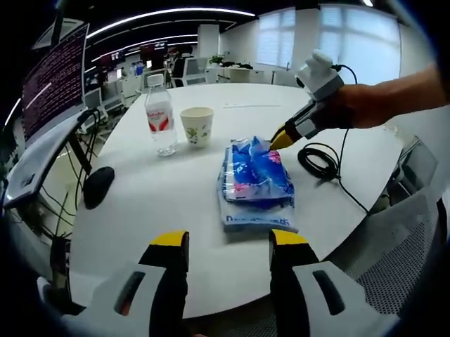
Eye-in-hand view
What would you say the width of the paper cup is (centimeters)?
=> 5.9 centimetres.
